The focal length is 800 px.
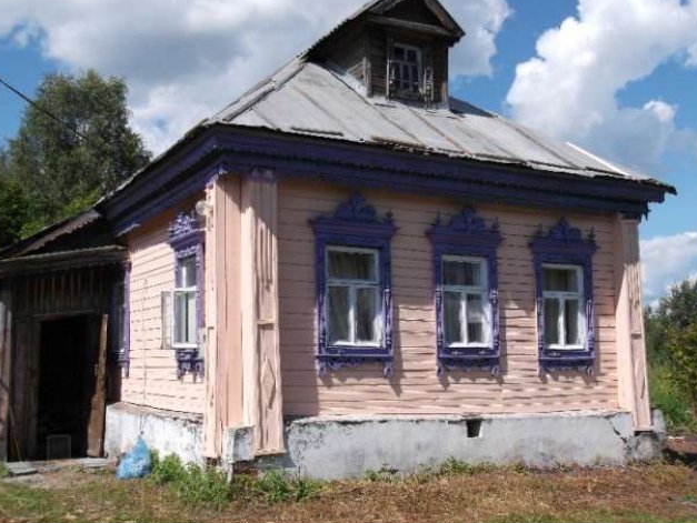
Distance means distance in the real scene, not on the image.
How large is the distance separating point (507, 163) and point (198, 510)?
585cm

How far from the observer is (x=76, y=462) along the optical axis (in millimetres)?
11541

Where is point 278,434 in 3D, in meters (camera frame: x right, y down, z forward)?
(-0.75, 1.86, 8.55)

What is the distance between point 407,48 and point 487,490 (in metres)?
7.00

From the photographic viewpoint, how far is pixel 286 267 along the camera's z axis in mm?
9202

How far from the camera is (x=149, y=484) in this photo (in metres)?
9.27

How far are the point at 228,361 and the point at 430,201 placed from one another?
11.6 feet

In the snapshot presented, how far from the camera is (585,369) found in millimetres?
11438

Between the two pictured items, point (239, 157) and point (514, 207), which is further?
point (514, 207)

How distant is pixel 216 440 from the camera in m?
8.50

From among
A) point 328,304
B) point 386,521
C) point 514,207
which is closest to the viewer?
point 386,521

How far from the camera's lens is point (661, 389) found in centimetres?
1803

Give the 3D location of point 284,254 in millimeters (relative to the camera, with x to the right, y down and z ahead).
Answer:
(-745, -77, 9209)

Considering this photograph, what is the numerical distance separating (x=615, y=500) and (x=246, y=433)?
166 inches

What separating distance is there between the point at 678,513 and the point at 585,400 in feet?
9.76

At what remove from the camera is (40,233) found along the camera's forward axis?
13.3 metres

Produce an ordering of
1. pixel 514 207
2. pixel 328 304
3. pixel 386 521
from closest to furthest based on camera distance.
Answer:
pixel 386 521 < pixel 328 304 < pixel 514 207

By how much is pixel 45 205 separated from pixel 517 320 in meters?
29.2

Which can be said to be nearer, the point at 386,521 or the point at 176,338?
the point at 386,521

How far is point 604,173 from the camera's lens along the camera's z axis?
454 inches

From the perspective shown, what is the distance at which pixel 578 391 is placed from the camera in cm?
1132

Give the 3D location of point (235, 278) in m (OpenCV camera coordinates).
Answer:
(-1.26, 0.19, 8.88)

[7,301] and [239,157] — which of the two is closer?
[239,157]
